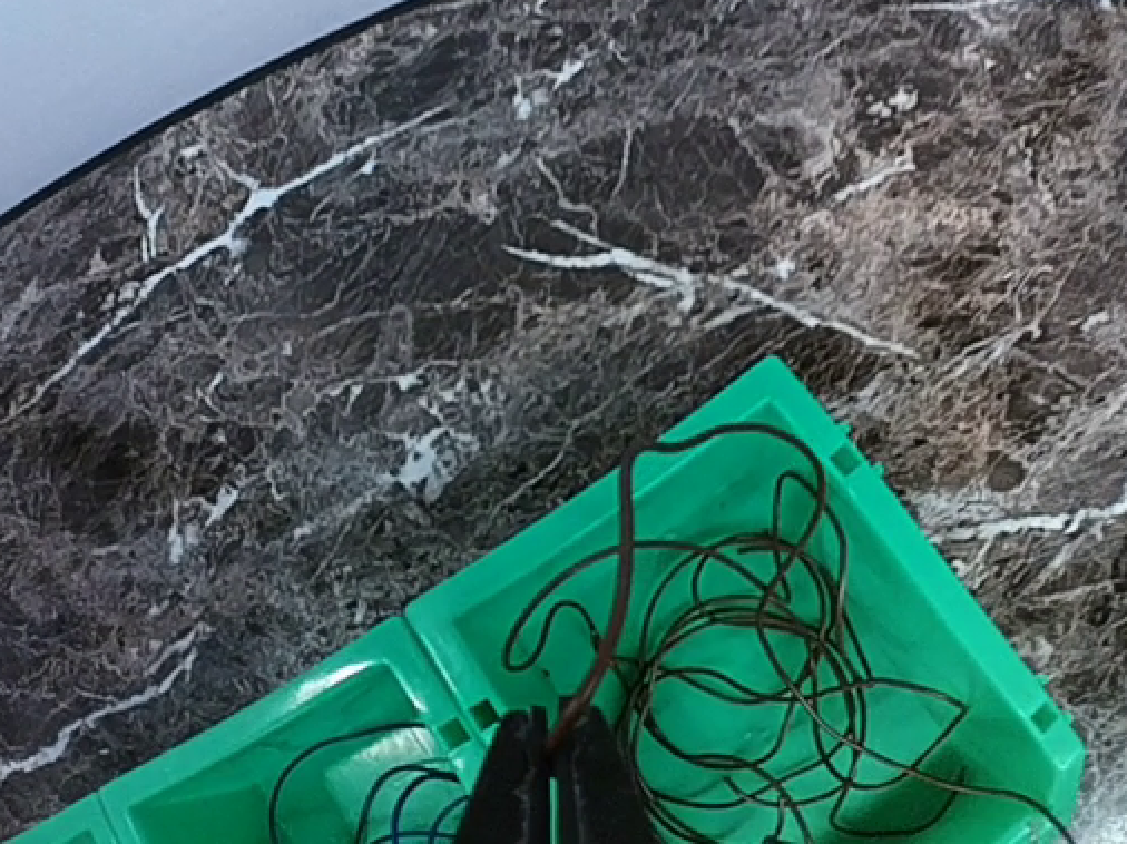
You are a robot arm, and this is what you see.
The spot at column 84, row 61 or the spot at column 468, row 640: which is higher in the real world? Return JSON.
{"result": "spot at column 468, row 640"}
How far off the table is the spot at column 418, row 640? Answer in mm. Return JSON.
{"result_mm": 80}
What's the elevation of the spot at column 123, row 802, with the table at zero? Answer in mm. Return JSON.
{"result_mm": 81}
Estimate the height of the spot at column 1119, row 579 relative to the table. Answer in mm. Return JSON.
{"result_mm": 0}
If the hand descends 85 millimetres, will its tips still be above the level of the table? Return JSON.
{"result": true}
